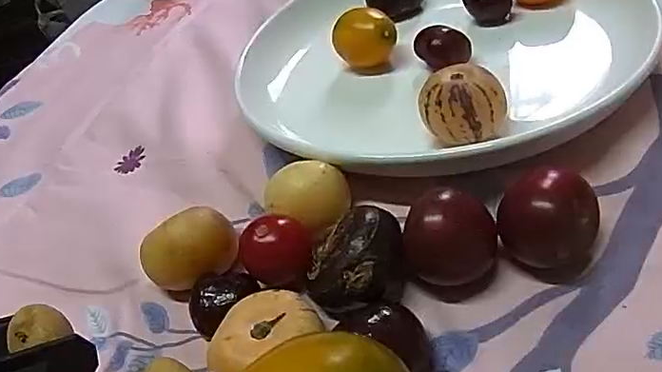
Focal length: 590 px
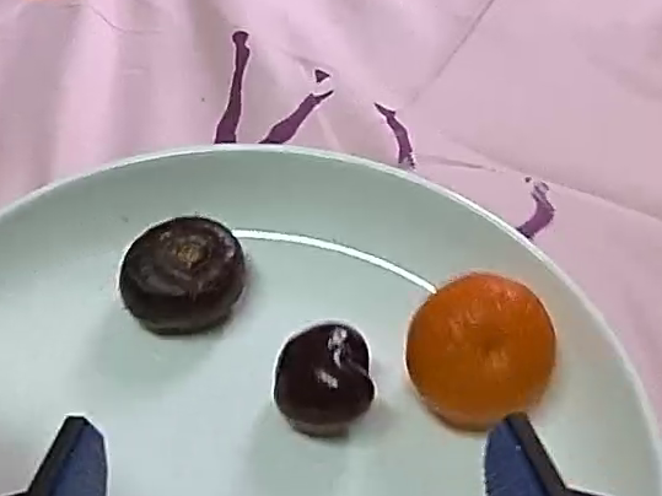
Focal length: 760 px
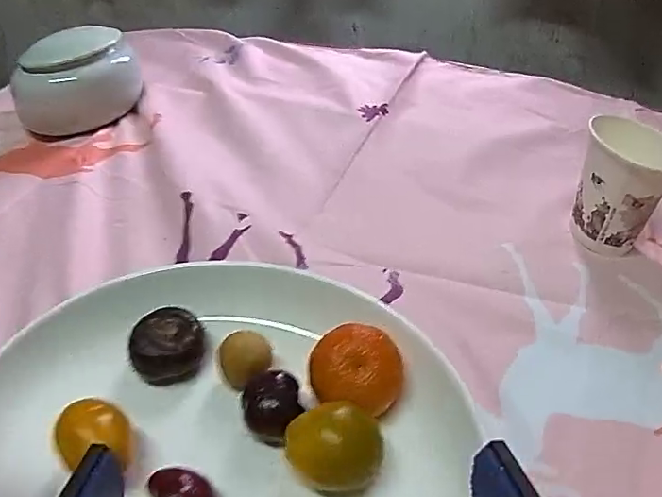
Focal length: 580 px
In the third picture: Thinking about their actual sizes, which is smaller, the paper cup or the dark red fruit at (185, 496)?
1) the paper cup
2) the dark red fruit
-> 2
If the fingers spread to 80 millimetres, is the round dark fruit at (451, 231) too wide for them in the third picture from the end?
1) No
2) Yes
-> 1
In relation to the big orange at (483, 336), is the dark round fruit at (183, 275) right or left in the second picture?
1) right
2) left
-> 2
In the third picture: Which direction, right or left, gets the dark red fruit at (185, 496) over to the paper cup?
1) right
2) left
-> 1
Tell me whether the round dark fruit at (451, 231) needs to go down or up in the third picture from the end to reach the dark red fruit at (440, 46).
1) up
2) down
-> 1
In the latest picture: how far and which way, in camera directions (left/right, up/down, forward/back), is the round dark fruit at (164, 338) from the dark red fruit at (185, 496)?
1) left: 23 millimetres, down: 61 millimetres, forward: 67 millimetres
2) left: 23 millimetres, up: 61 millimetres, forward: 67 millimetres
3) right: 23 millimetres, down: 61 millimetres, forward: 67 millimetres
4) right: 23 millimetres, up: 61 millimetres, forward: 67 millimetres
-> 2
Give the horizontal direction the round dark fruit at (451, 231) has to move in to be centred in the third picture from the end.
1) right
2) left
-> 2
